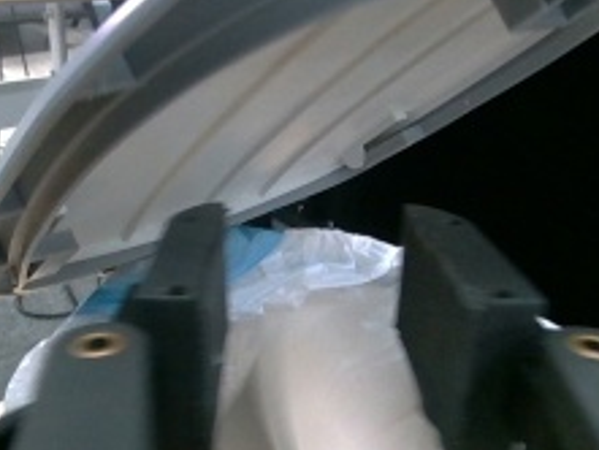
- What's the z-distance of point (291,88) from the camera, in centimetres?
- 14.9 cm.
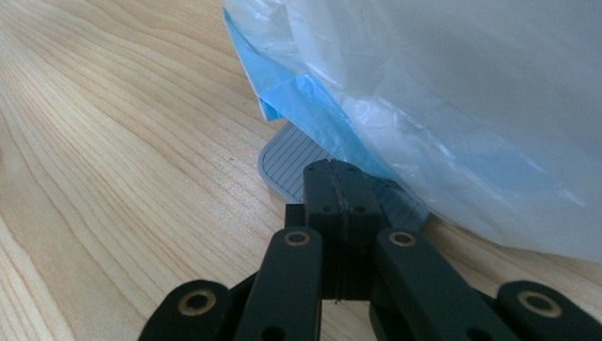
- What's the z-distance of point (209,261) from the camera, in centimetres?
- 12.1 cm.
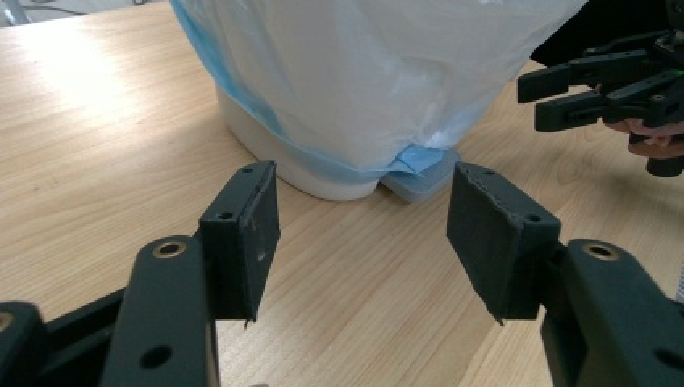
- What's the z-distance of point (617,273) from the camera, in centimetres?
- 6.4 cm.
